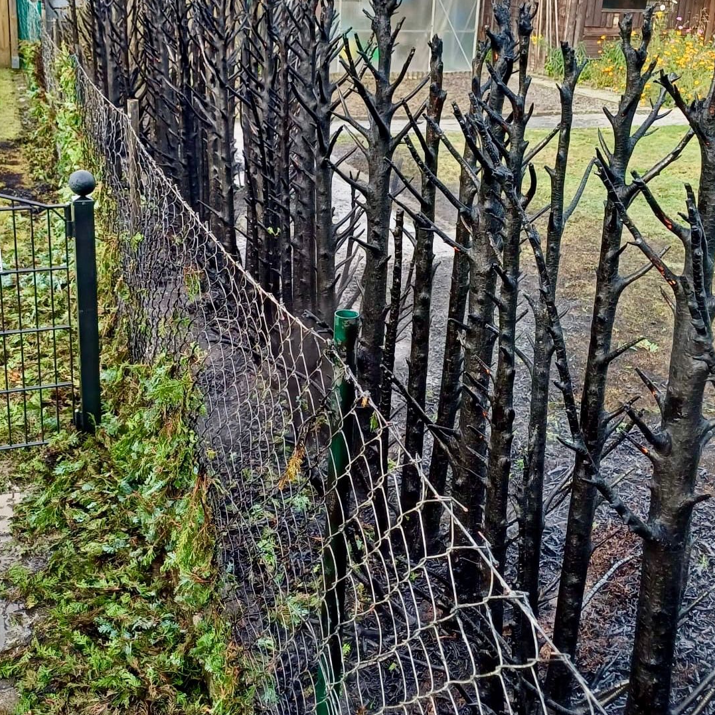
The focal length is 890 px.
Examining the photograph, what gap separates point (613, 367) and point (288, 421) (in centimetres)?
291

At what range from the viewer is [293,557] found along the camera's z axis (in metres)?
2.60

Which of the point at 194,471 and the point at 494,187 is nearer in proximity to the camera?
the point at 494,187

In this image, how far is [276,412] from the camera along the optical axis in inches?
116

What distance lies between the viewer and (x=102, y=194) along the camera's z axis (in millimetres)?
6490

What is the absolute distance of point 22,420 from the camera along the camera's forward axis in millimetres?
4668

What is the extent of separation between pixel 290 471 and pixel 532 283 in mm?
4459

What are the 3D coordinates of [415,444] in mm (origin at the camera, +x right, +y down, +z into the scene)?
(183, 273, 2823)

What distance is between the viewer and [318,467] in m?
2.47

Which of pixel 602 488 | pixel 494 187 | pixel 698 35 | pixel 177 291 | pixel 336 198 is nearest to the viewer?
pixel 602 488

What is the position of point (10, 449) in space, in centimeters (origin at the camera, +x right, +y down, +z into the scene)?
(-171, 45, 435)

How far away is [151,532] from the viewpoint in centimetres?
358

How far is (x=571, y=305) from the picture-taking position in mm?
5963

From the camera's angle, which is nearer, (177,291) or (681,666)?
(681,666)

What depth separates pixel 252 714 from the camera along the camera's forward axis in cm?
258

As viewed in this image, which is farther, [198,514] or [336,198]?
[336,198]

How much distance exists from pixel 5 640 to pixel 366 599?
1.47 metres

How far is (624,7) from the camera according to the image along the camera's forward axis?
71.1 ft

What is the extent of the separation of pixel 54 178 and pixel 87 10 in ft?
5.60

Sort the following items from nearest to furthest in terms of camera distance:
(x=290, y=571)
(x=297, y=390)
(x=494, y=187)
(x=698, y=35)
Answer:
(x=494, y=187) → (x=290, y=571) → (x=297, y=390) → (x=698, y=35)

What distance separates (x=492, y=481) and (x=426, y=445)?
182 cm

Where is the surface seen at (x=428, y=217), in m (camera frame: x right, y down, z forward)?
(0.21, -0.42, 2.67)

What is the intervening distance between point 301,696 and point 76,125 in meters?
7.13
